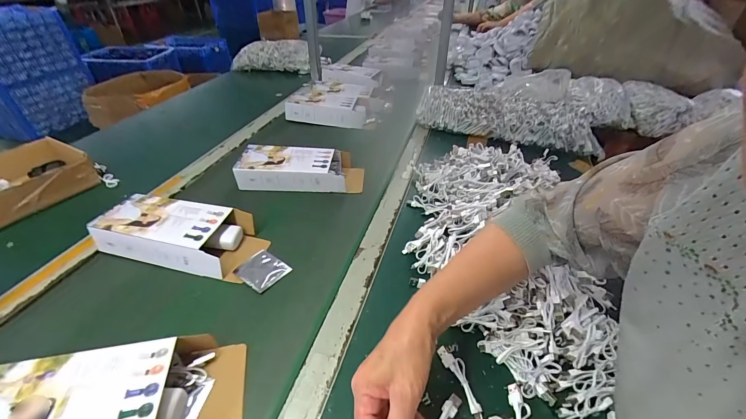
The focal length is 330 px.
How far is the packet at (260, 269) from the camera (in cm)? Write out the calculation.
Endpoints: (234, 272), (292, 269)
Real size ~ 9.0 cm
Apparent size = sqrt((292 - 234)**2 + (272 - 269)**2) = 58 px
Depth = focal length * real size / apparent size = 330 * 9.0 / 58 = 51.2 cm
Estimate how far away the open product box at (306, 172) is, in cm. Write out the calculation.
Endpoints: (232, 167), (363, 172)
Real size ~ 27.7 cm
Apparent size = sqrt((363 - 232)**2 + (172 - 167)**2) = 131 px
Depth = focal length * real size / apparent size = 330 * 27.7 / 131 = 69.8 cm
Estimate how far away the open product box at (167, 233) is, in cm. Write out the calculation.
Endpoints: (100, 215), (265, 249)
Real size ~ 27.6 cm
Apparent size = sqrt((265 - 100)**2 + (249 - 215)**2) = 168 px
Depth = focal length * real size / apparent size = 330 * 27.6 / 168 = 54.2 cm
